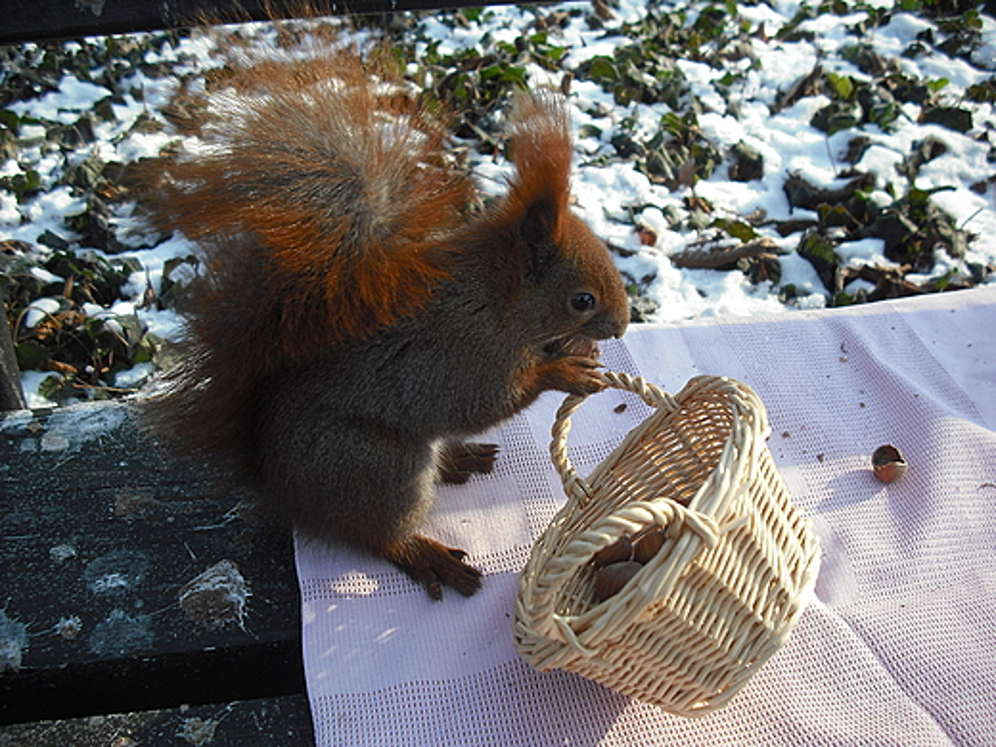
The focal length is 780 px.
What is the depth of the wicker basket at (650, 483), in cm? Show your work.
Endpoints: (693, 377), (691, 718)
Physical span: about 11.3 cm
Span in the image = sqrt((693 - 691)^2 + (718 - 377)^2) = 341 px
Depth = focal length * physical span / span in the image = 780 * 11.3 / 341 = 25.8 cm
